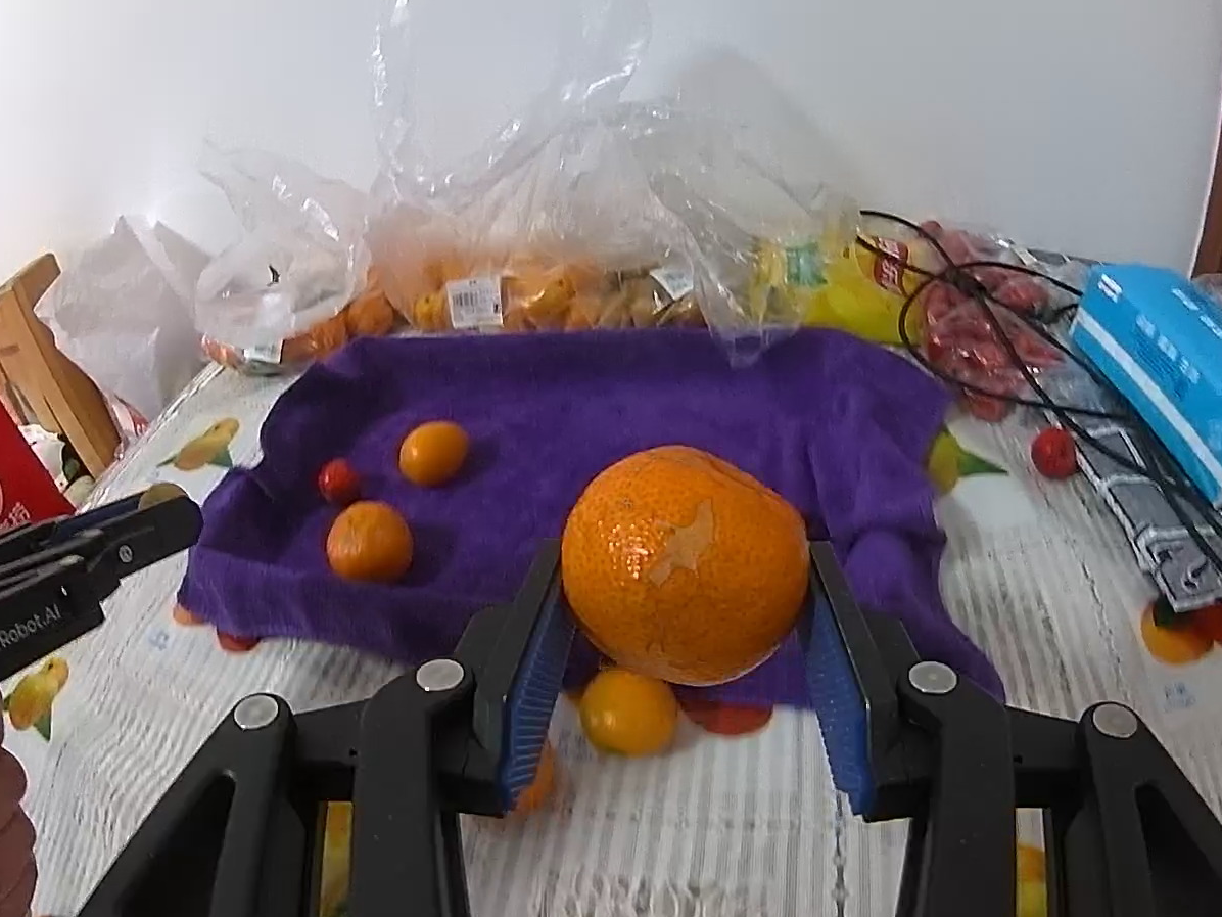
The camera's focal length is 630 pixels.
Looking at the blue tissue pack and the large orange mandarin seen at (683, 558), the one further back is the blue tissue pack.
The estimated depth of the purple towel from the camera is 331 mm.
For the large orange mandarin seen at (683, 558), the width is 43 mm.
